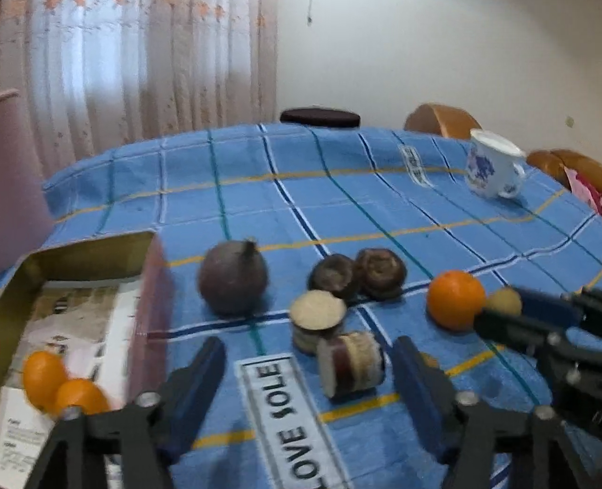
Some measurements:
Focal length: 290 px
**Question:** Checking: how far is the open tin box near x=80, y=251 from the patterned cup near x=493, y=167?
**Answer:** 21.3 inches.

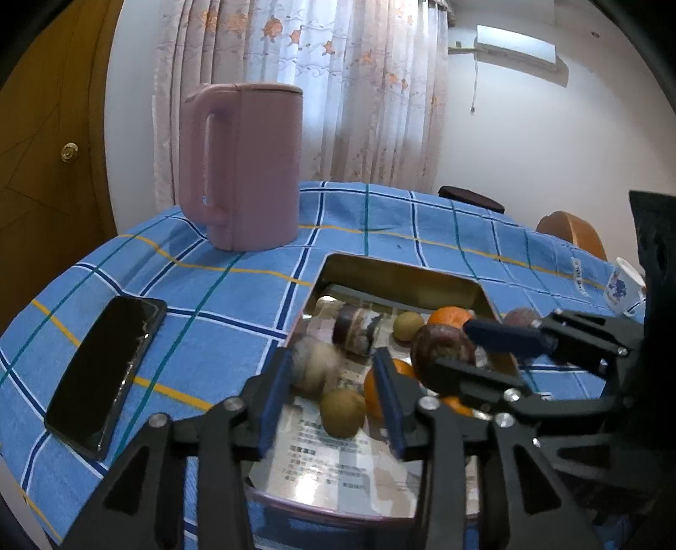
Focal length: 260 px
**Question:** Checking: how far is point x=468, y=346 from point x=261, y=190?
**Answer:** 10.7 inches.

